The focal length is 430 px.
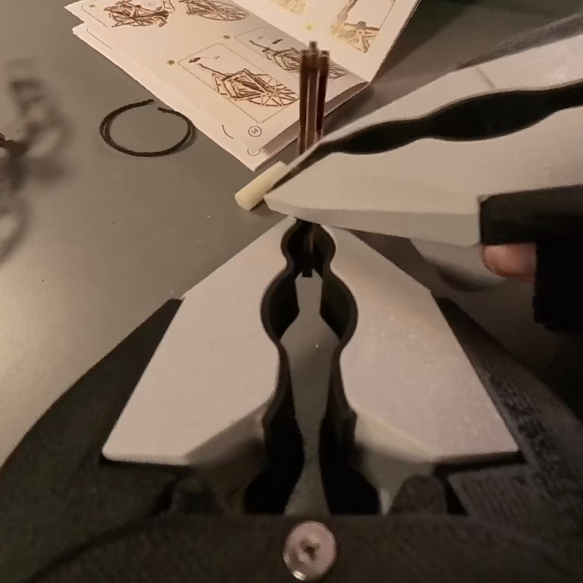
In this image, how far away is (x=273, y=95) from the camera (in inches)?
8.50

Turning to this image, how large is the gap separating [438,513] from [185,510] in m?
0.034

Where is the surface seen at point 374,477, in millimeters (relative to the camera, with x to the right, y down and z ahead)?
(15, 31, 77)

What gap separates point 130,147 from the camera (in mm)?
220

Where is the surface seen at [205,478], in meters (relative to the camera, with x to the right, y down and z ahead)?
(-0.012, 0.027, 0.066)

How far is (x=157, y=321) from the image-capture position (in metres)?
0.091

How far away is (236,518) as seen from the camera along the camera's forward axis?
0.186ft

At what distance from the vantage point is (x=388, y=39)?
223 mm

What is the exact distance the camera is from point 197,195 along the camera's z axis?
20.5 centimetres

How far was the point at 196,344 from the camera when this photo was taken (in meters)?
0.085

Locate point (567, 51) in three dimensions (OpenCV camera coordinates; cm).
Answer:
(7.6, -6.6, 10.9)

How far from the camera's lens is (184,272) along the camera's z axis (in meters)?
0.187

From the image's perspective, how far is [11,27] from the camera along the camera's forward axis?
26.8 centimetres
